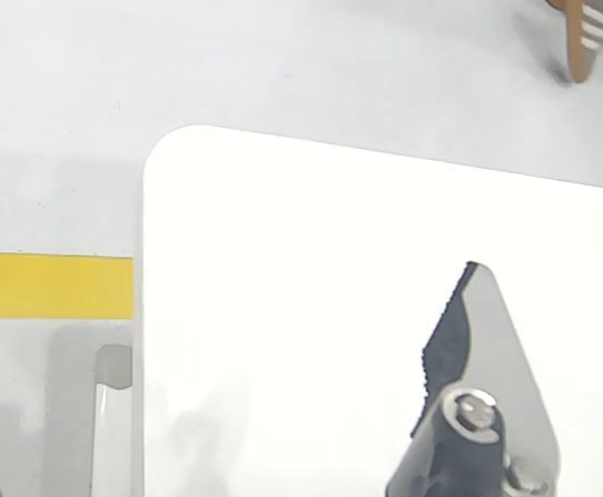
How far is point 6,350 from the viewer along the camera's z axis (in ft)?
2.289

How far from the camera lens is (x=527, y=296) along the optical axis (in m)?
0.315

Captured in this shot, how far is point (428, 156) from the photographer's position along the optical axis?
1.232 m

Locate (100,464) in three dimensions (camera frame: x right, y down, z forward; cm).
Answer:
(-27.5, 30.3, 70.4)

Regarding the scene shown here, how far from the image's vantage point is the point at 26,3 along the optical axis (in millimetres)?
852

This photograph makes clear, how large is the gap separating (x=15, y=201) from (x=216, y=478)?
0.710m

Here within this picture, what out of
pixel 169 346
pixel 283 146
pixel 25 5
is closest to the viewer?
pixel 169 346

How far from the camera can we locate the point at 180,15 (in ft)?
3.312

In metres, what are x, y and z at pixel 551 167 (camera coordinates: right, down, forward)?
(0.607, -0.200, 1.435)

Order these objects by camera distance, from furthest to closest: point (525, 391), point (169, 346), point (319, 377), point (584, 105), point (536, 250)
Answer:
point (584, 105)
point (536, 250)
point (319, 377)
point (169, 346)
point (525, 391)

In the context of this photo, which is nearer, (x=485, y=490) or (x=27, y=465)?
(x=485, y=490)

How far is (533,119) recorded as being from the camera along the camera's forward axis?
4.779ft

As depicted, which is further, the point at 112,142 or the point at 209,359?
the point at 112,142

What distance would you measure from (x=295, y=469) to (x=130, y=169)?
0.749 meters

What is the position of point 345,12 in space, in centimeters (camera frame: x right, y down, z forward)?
(9.9, -53.4, 123.4)

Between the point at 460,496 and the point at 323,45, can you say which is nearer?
the point at 460,496

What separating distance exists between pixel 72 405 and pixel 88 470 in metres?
0.094

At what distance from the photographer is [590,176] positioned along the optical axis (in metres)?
1.502

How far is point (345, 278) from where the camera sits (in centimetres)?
25.4

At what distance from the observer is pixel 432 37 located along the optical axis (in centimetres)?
135.7

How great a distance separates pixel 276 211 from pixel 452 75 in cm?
123.2

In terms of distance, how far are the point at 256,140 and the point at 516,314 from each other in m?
0.167
